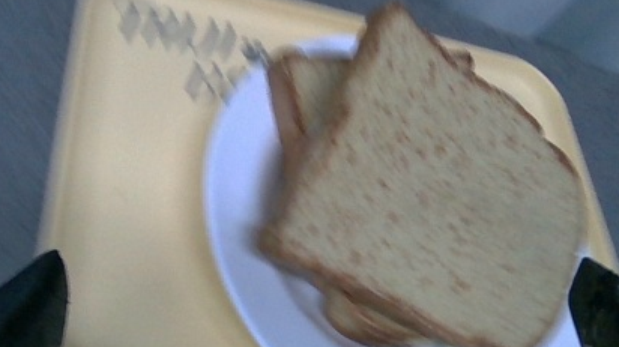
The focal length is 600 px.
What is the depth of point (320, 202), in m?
0.226
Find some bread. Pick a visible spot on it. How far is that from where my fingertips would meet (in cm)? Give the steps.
Where the fingertips would meet: pixel (320, 278), depth ≈ 10.2 cm
Bread: pixel (431, 205), depth ≈ 24.2 cm
Forward = object depth - fingertip depth = 24.2 - 10.2 = 14.0 cm
Right of the fingertips ≈ 5.9 cm
Down from the fingertips ≈ -0.4 cm
Straight-line distance = √(forward² + right² + down²) = √(14.0² + 5.9² + (-0.4)²) = 15.2 cm
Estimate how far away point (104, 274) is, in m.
0.247
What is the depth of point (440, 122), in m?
0.248
